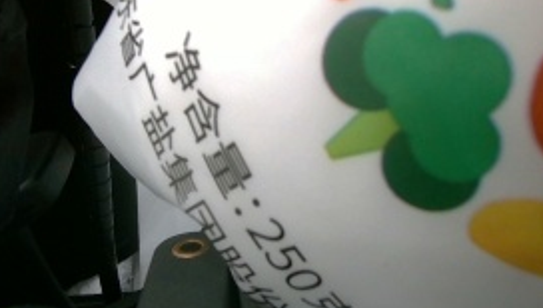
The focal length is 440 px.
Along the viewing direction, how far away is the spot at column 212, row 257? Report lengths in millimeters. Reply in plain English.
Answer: Along the camera's viewing axis, the spot at column 212, row 257 is 86 millimeters out.
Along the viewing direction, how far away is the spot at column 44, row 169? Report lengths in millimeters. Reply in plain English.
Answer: Along the camera's viewing axis, the spot at column 44, row 169 is 270 millimeters out.
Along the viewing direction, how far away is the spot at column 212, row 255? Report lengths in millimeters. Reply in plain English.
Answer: Along the camera's viewing axis, the spot at column 212, row 255 is 87 millimeters out.
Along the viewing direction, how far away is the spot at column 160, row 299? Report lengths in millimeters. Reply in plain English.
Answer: Along the camera's viewing axis, the spot at column 160, row 299 is 75 millimeters out.
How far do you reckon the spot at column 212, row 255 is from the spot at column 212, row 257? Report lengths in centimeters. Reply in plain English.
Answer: The distance of the spot at column 212, row 255 from the spot at column 212, row 257 is about 0.1 centimeters.
